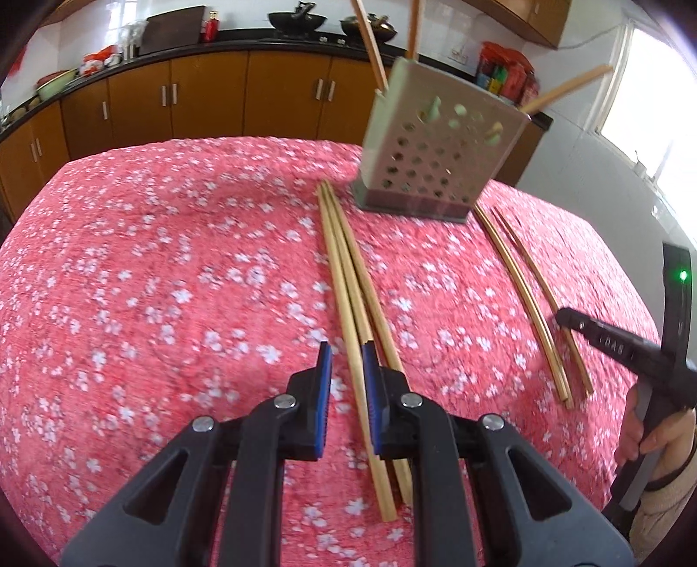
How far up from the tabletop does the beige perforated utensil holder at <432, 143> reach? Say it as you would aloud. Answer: fourteen centimetres
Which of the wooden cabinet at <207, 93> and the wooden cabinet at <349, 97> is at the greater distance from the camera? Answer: the wooden cabinet at <349, 97>
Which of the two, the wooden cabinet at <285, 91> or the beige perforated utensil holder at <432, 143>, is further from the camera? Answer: the wooden cabinet
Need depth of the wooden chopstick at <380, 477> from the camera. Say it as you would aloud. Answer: eleven centimetres
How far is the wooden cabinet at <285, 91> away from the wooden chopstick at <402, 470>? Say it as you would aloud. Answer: one hundred thirty-six centimetres
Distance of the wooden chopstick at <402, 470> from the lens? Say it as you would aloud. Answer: eleven centimetres
